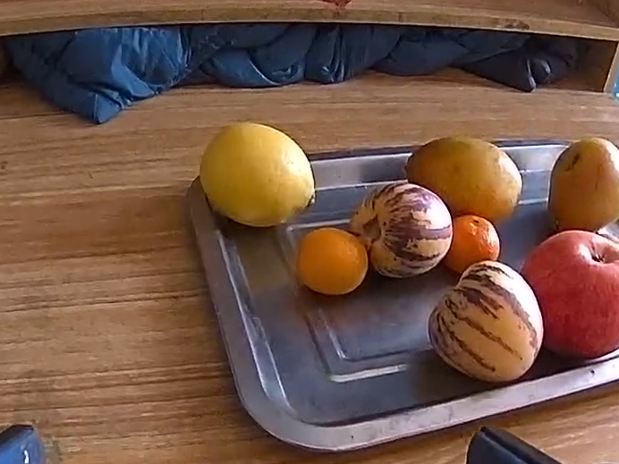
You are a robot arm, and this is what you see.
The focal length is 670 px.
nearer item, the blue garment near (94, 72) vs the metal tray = The metal tray
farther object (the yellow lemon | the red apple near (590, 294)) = The yellow lemon
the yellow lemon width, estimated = 0.058 m
